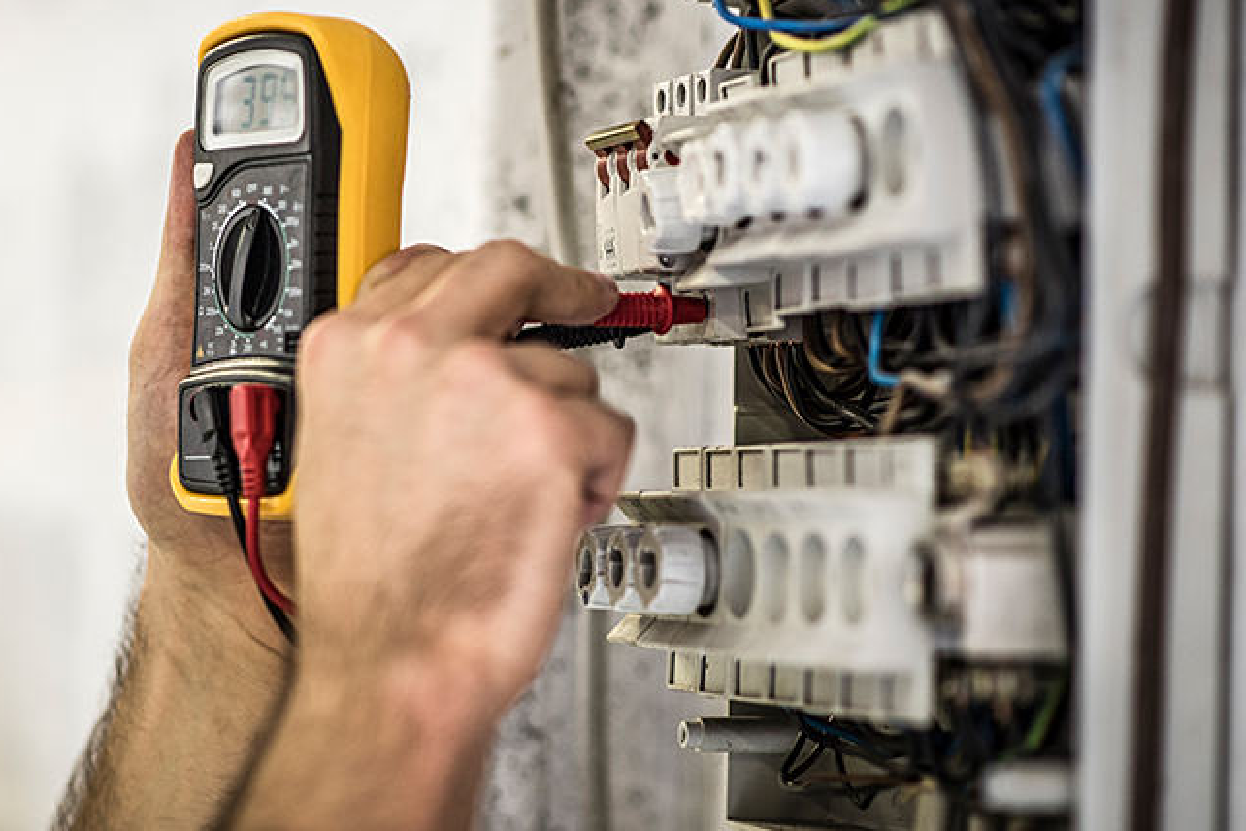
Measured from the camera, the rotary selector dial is eighteen inches away.
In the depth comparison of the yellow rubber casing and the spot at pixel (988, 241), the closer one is the spot at pixel (988, 241).
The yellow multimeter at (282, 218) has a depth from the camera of eighteen inches.
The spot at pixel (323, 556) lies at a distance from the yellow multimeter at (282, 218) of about four inches.
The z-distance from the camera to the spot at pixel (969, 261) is fourteen inches.
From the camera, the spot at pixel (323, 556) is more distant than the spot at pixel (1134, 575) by two inches.
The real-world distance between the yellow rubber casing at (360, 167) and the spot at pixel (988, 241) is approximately seven inches.
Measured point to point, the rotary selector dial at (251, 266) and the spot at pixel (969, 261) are eight inches apart.
